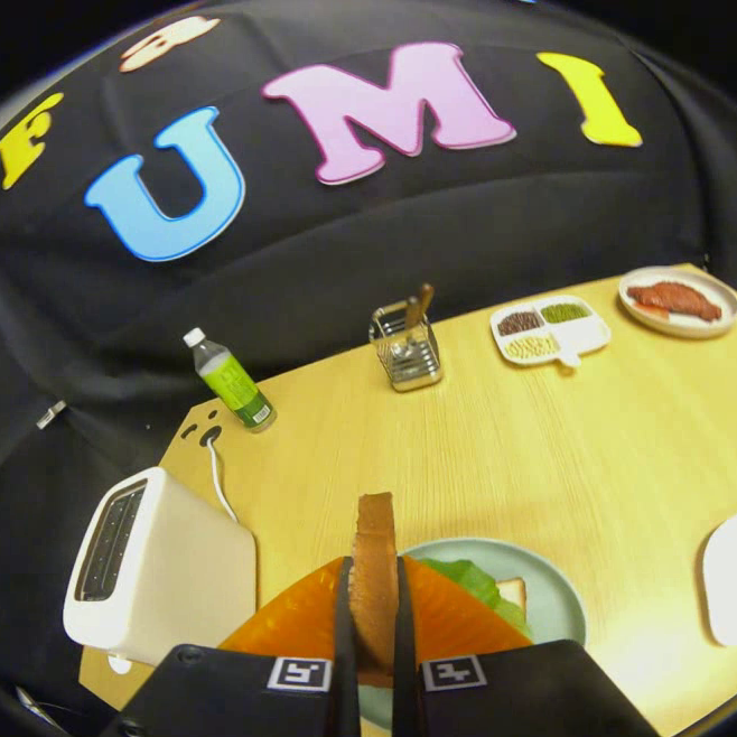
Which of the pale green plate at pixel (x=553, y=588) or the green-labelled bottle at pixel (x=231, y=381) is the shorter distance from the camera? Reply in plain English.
Should be the pale green plate.
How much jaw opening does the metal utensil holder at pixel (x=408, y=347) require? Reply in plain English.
Around 3.1 inches across.
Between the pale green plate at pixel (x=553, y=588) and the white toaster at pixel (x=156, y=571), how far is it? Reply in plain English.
roughly 11.7 inches
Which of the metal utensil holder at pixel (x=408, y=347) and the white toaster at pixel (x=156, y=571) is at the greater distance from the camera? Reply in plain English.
I'd go with the metal utensil holder.
